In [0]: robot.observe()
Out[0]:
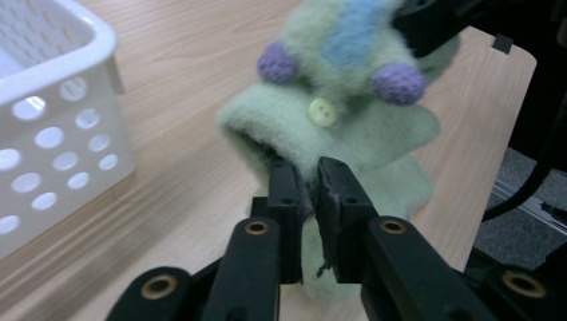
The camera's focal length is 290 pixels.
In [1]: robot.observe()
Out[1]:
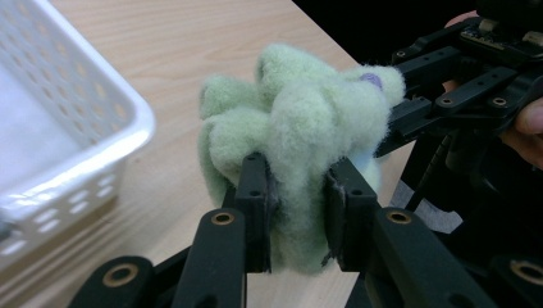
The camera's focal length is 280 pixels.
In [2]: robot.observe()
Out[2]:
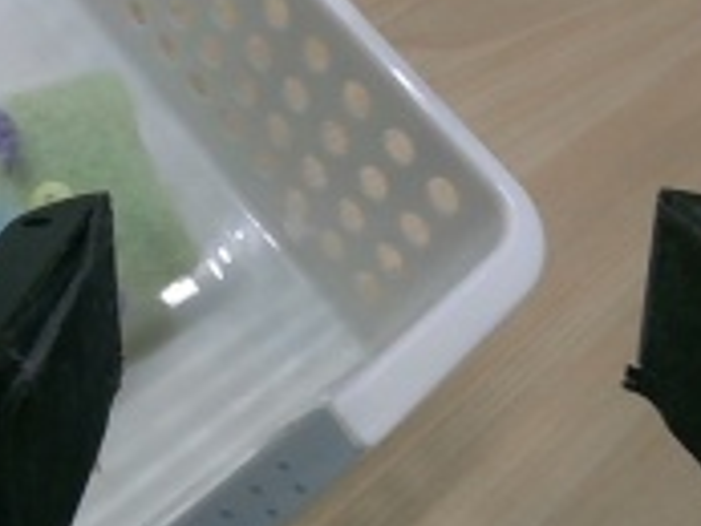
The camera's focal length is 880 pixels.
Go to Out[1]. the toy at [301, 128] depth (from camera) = 7.2 centimetres.
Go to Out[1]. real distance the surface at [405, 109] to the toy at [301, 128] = 9.3 centimetres.
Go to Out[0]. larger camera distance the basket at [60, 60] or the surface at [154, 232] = The surface at [154, 232].
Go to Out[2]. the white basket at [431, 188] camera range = 20.0 centimetres.
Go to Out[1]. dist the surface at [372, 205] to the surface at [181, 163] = 18.1 centimetres.
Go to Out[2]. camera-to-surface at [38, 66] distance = 25.8 centimetres.
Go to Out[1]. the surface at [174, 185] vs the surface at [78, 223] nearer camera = The surface at [78, 223].
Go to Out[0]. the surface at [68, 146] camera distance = 11.8 centimetres.
